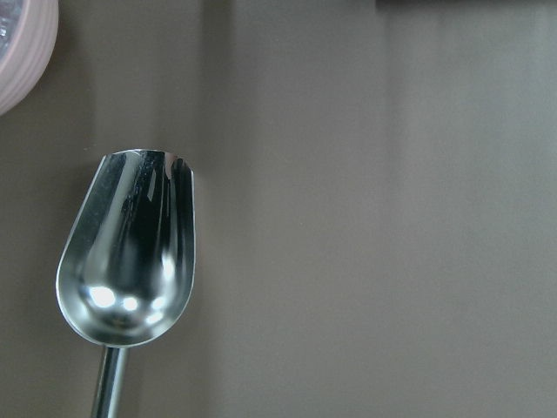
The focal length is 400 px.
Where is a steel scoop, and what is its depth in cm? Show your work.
Pixel: (130, 261)
Opposite edges: (60, 261), (187, 305)
Apparent size = √((187 - 60)² + (305 - 261)²) = 134 px
Real size ≈ 9.8 cm
Distance from the camera = focal length · real size / apparent size = 400 · 9.8 / 134 = 29.3 cm
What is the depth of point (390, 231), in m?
0.335
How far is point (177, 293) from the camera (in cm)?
30.2
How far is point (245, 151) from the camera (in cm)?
33.0
